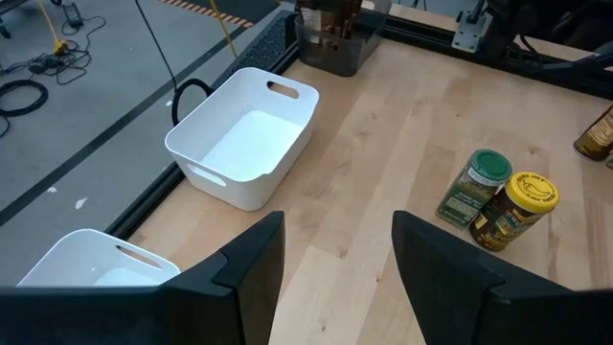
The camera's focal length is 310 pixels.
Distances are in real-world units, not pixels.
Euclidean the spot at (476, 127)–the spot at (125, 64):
87in
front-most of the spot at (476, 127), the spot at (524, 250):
The spot at (524, 250)
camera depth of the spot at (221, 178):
15in
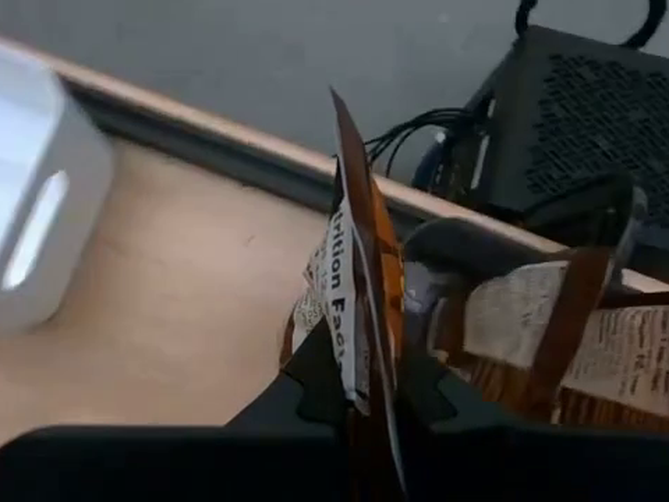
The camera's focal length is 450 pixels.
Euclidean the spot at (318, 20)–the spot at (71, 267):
43in
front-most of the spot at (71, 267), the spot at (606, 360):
The spot at (606, 360)
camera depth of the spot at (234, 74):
44in
